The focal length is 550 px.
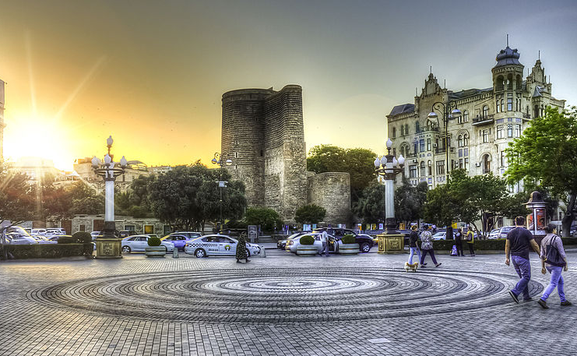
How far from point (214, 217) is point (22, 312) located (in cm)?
4667

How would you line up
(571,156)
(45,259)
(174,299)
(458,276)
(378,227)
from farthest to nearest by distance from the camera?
(378,227), (571,156), (45,259), (458,276), (174,299)

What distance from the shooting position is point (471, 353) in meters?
7.82

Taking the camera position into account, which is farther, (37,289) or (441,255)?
(441,255)

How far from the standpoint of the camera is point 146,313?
11358mm

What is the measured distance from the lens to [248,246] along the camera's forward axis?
1227 inches

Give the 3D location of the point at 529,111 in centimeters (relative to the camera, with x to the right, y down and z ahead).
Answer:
(3227, -898, 7367)

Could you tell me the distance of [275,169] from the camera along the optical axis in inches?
3031

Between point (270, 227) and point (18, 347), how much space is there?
54357mm

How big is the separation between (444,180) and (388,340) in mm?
73022

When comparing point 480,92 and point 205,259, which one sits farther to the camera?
point 480,92

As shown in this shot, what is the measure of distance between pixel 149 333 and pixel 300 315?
3.14 metres

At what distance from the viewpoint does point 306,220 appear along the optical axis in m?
71.0

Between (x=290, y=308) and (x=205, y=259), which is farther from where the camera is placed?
(x=205, y=259)

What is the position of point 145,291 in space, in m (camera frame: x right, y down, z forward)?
(-3.84, 3.05, 14.80)

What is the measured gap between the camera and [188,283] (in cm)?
1658

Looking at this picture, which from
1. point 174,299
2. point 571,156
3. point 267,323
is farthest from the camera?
point 571,156

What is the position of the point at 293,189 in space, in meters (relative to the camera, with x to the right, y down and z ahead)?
(0.63, 1.58, 74.39)

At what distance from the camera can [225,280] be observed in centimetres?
1752

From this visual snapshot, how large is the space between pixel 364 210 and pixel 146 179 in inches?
1134

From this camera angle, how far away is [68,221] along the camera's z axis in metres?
71.7

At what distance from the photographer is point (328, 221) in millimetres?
77043

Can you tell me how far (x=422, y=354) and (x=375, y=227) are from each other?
59.8m
